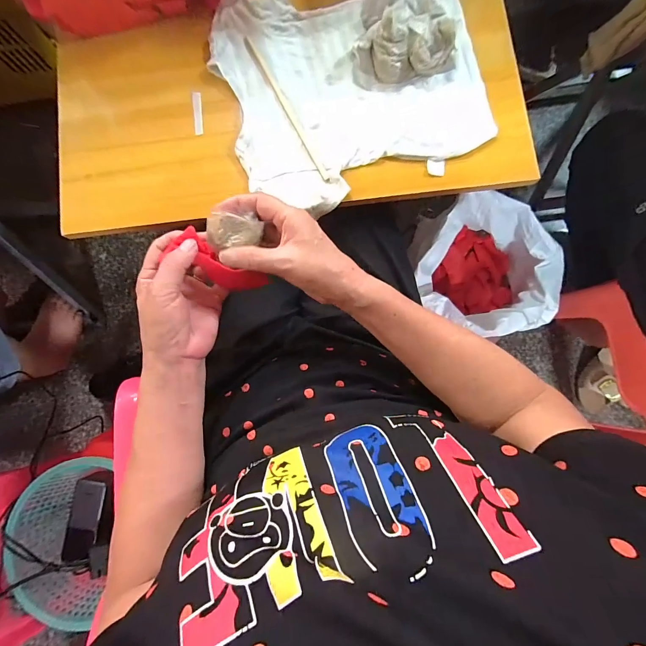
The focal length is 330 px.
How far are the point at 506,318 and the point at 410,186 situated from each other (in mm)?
380

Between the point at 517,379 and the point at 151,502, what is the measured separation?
355 millimetres

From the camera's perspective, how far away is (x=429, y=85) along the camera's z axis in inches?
16.61

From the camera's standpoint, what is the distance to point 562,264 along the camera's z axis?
666mm

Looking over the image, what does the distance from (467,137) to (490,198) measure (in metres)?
0.318

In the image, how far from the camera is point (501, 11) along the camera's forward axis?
1.419 ft

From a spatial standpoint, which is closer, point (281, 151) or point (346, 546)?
point (346, 546)

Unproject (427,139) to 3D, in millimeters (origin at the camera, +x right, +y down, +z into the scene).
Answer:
(129, -227, 410)

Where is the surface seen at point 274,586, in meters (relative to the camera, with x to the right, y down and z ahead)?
(-0.025, 0.133, 0.168)

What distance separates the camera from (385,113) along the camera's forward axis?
1.375 feet

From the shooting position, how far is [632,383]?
58.1 centimetres

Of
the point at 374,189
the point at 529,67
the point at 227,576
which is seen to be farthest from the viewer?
the point at 529,67

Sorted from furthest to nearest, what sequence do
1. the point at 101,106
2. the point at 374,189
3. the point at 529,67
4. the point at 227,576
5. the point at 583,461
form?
the point at 529,67, the point at 101,106, the point at 374,189, the point at 583,461, the point at 227,576

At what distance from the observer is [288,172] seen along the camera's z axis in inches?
16.21

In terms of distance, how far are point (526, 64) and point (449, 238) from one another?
797 millimetres

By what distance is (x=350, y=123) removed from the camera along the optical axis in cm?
41.7

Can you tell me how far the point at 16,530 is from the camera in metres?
0.514

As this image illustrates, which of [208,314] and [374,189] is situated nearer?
[208,314]

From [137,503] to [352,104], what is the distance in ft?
1.634

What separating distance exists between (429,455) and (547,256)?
63.6 cm

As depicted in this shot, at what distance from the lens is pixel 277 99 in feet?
1.388

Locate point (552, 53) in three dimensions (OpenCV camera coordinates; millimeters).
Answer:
(655, -768, 946)

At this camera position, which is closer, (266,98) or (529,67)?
(266,98)
